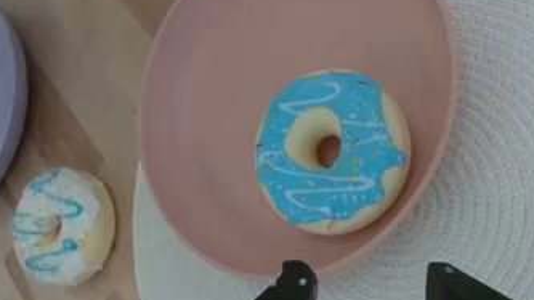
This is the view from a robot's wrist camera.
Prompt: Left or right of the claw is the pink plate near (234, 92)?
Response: Left, that's it.

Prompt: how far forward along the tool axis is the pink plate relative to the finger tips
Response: Approximately 22.1 centimeters.

